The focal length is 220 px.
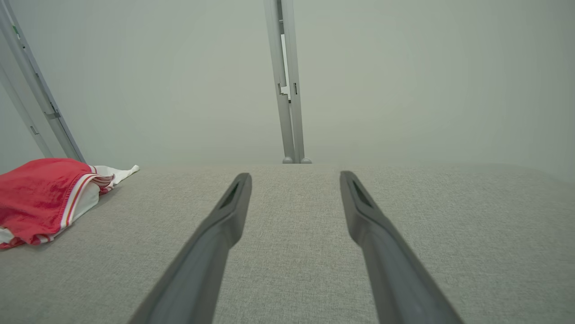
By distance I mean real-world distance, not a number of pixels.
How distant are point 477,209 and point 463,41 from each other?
20.41 inches

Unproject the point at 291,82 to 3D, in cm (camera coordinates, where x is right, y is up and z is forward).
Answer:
(1.3, 25.1, 70.8)

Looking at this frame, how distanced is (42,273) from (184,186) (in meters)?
0.226

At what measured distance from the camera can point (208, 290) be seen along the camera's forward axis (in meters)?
0.062

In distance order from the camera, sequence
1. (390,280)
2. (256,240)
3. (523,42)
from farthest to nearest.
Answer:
(523,42) > (256,240) > (390,280)

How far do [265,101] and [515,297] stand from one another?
2.351ft

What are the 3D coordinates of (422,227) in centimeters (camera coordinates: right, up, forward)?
(16.9, -8.3, 27.9)

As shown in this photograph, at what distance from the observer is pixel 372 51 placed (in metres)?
0.628

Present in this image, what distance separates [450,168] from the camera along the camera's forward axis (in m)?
0.410

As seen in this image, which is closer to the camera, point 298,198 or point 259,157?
point 298,198

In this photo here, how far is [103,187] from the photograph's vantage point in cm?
45.3

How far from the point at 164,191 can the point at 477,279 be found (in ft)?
1.581

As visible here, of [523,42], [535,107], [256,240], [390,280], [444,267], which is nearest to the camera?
[390,280]

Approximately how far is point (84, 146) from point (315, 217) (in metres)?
1.222

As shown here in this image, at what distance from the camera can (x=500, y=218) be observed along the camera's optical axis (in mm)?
280

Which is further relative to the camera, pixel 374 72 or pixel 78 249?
pixel 374 72

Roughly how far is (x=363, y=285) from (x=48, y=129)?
4.496 ft

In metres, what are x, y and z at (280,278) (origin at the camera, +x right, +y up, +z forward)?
(-0.007, -0.125, 0.236)

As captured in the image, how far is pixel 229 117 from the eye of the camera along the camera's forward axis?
31.91 inches

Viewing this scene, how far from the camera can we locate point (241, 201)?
0.093m

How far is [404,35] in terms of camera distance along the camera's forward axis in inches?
23.51

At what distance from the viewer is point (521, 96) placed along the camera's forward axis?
603 mm
